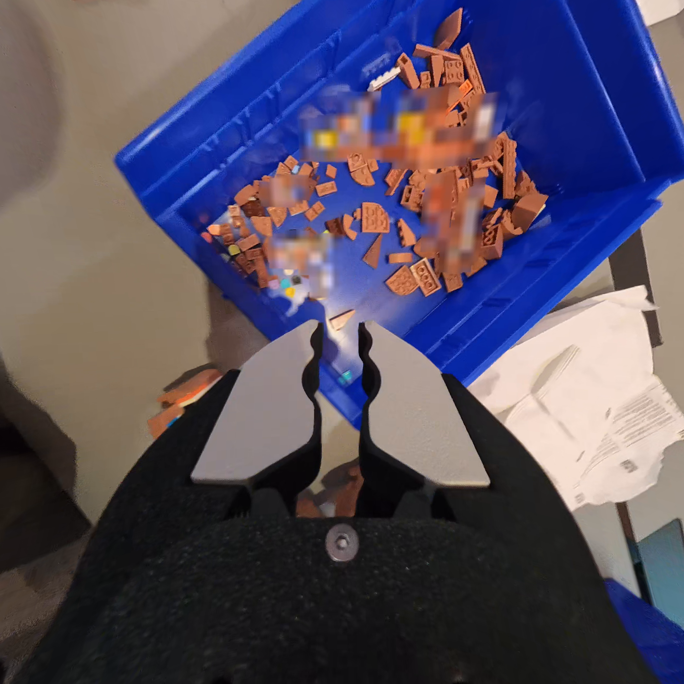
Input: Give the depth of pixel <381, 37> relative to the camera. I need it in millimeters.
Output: 192 mm.
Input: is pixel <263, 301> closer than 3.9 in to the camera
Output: No.
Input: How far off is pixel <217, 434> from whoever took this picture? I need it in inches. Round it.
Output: 3 in.
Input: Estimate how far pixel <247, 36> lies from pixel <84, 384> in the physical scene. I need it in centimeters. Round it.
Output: 30 cm.
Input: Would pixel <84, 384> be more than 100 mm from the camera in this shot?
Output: Yes.
